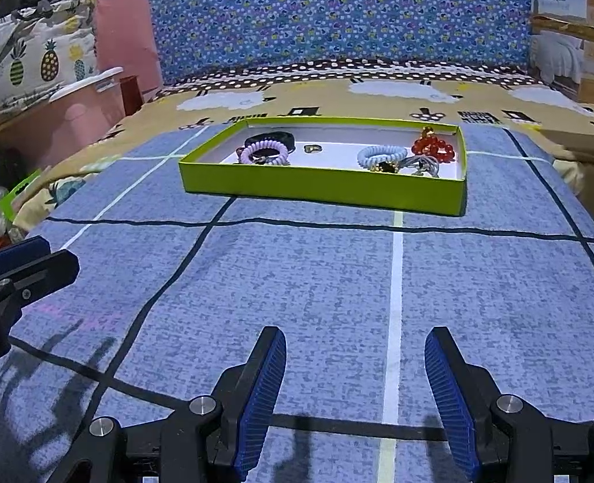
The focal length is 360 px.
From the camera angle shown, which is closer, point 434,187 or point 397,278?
point 397,278

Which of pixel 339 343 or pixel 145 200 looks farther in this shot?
pixel 145 200

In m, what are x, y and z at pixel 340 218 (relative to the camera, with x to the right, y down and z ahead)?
(0.035, -0.018, 0.285)

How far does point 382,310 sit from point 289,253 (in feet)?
0.272

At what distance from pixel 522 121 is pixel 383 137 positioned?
1.742 ft

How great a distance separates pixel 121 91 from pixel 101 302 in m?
1.348

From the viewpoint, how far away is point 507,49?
3.856ft

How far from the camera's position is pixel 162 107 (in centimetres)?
110.5

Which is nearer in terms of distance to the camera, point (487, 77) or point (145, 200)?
point (145, 200)

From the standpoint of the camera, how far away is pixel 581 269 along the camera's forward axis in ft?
0.640

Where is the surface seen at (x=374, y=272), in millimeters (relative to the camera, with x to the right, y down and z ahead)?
(50, 20, 229)

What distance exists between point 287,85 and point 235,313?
3.542ft

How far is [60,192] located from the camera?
2.269ft

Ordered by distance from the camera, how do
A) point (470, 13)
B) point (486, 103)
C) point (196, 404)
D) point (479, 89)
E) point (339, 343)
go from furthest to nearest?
point (470, 13), point (479, 89), point (486, 103), point (339, 343), point (196, 404)

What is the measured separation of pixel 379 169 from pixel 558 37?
1.237 meters

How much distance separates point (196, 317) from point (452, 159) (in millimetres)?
307

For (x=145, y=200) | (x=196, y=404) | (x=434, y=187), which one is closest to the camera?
(x=196, y=404)

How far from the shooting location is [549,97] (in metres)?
0.900

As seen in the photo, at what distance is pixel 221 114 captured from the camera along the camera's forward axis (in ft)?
2.924

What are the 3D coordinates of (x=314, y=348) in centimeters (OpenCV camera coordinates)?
(0.8, 5.7, 18.4)

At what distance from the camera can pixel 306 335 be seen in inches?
7.58

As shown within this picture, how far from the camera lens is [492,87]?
1009 millimetres

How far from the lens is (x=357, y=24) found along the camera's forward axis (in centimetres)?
125.7
